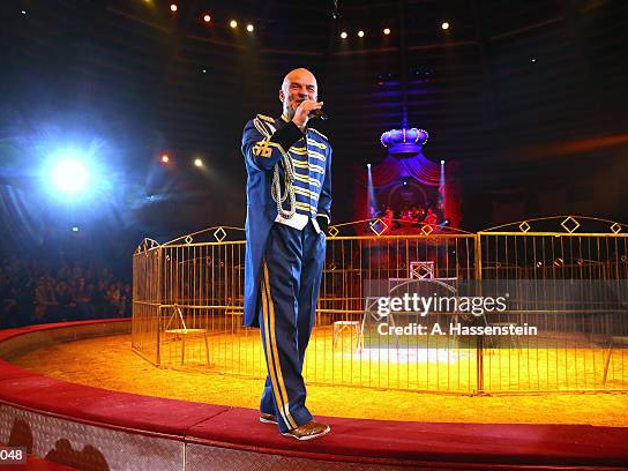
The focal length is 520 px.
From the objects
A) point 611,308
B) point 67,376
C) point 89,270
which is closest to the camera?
point 67,376

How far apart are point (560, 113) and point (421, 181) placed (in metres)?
4.42

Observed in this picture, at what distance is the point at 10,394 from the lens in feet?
9.97

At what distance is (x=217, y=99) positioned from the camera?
15777 millimetres

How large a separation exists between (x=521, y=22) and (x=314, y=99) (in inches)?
574

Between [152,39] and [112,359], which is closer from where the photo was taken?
[112,359]

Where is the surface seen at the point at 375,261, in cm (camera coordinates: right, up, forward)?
(184, -77, 1544)

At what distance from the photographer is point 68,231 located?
12.9 metres

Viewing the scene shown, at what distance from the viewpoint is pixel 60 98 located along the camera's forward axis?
1223 cm

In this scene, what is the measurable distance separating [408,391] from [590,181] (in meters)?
11.8

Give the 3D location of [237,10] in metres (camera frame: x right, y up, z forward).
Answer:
(-2.17, 6.35, 14.53)

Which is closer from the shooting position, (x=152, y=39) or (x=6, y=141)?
(x=6, y=141)

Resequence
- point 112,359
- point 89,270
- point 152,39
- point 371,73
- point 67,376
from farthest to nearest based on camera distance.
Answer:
1. point 371,73
2. point 152,39
3. point 89,270
4. point 112,359
5. point 67,376

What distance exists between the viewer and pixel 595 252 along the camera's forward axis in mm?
15147

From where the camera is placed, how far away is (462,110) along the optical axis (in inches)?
657

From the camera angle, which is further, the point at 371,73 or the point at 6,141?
the point at 371,73

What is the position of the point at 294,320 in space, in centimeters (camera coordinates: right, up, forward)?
(-8, -37, 228)

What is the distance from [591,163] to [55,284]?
13.8m

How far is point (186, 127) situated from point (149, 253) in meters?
9.67

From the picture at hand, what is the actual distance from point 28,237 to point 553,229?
546 inches

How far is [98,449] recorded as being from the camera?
2.58m

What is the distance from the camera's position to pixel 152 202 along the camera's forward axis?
49.7ft

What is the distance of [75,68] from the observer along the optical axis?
1256cm
